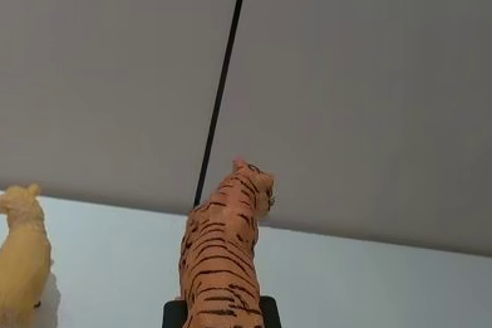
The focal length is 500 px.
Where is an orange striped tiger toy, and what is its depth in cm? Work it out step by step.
Position in the image: (227, 273)
Edge pixels: (180, 287), (260, 290)
Size in the image = √((260 - 180)² + (290 - 287)²) = 80 px
True size ≈ 2.6 cm
Depth = focal length × true size / size in the image = 500 × 2.6 / 80 = 16.2 cm
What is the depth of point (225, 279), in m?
0.158
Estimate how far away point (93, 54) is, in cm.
35.2
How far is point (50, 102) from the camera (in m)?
0.369
